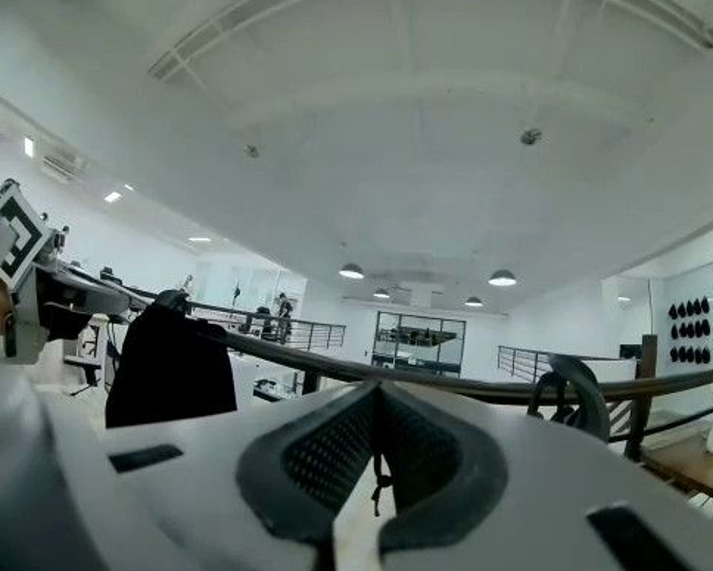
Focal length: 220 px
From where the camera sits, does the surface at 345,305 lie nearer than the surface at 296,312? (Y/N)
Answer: N
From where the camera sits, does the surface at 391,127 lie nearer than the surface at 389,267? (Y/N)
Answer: Y
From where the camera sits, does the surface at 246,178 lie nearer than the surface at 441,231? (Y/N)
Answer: Y
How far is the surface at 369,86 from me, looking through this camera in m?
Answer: 1.88 m
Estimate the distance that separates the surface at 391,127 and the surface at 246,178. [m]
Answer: 2.19 m
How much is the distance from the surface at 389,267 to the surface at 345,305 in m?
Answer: 2.53 m
